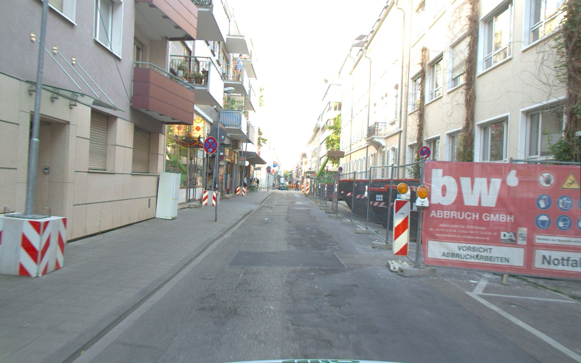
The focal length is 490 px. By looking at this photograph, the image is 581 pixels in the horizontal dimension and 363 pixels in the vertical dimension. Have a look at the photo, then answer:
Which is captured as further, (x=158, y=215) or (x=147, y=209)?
(x=158, y=215)

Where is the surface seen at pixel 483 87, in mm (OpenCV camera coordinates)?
(7134, -3272, 18497)

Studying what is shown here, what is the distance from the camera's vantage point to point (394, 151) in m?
33.9

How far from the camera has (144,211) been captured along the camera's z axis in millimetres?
14845

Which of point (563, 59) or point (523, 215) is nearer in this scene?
point (523, 215)

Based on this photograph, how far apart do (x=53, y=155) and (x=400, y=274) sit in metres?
7.01

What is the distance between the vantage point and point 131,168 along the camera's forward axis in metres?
13.5

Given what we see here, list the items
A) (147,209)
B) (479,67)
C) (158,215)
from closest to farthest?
(147,209), (158,215), (479,67)

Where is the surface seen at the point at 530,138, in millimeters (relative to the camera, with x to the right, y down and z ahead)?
(7365, -1203, 15293)

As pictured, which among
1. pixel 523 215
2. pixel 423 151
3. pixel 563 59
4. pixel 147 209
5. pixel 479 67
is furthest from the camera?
pixel 423 151

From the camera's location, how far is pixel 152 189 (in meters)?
16.0

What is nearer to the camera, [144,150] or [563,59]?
[563,59]

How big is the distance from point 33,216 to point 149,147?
7198mm

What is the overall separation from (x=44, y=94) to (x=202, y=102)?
1137cm

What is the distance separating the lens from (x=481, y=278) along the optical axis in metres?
9.30

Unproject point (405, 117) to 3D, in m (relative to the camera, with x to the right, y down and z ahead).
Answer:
(6.91, -3.60, 30.47)

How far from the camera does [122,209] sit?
505 inches

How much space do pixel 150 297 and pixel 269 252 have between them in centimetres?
492

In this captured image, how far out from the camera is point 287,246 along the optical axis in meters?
12.6

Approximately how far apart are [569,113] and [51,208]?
470 inches

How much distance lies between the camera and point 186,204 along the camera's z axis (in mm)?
25724

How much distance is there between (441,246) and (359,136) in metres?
41.1

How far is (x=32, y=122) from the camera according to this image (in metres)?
8.18
